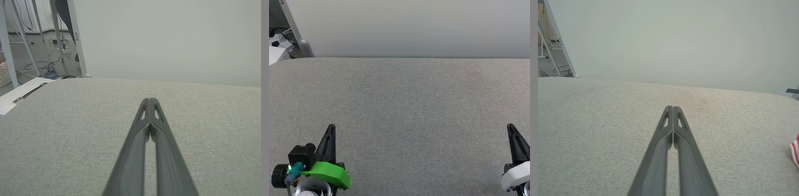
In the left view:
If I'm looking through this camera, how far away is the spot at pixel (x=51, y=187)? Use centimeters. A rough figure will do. about 20 cm
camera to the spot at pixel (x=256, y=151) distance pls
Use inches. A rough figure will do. about 9 in
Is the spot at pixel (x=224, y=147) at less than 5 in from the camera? no
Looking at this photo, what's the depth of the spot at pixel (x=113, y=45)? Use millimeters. about 636 mm
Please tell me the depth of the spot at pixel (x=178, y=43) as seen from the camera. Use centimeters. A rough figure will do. about 58 cm
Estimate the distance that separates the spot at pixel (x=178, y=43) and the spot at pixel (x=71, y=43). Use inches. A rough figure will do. about 78 in
